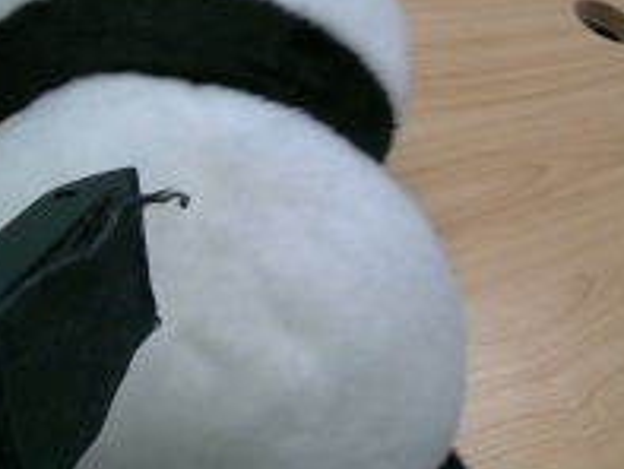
1. How far into the scene is point <571, 83>, counting from the camera? Use inches.
It's roughly 15.4 inches from the lens.
2. Find the distance between point <543, 210> and point <213, 419>. Use inches.
The distance is about 9.1 inches.
3. How far off is point <346, 356> from whoever took this picture? Use inches.
About 5.6 inches from the camera.
4. Is it point <543, 210> or point <213, 419> that's closer to the camera?
Point <213, 419>, it seems.
5. Find the depth of point <83, 429>. Use inches.
Point <83, 429> sits about 3.2 inches away.
6. I'm wondering how far point <571, 83> is from point <552, 213>. Use inches.
I'd say 4.5 inches.
7. Is it point <552, 213> or point <476, 26> that's closer to the camera?
It looks like point <552, 213> is nearer.
